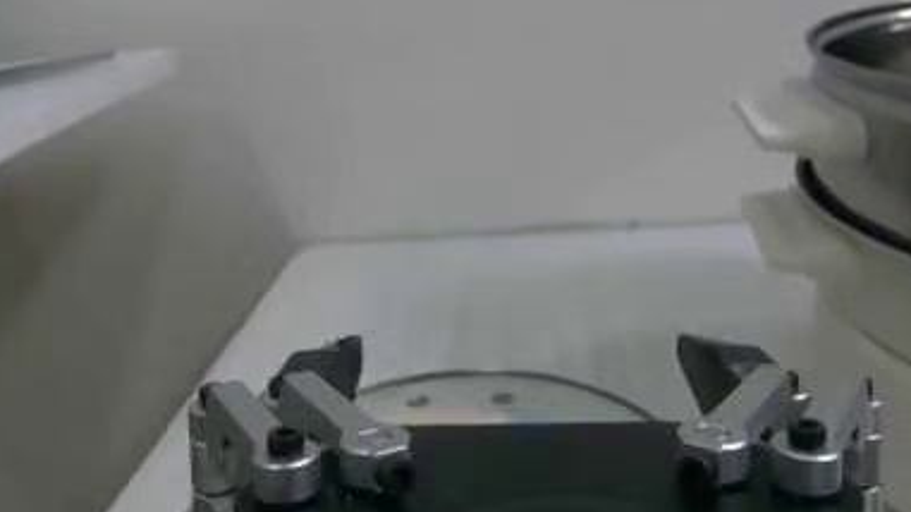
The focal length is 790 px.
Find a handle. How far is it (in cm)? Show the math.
Position in the image: (799, 123)
Edges: (742, 118), (859, 118)
Apparent size = 859 − 742 = 117 px
True size ≈ 5.2 cm
Distance = focal length × true size ÷ apparent size = 790 × 5.2 ÷ 117 = 35.1 cm
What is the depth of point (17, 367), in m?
0.837
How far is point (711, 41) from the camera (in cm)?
68.2
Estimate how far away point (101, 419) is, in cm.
85.2
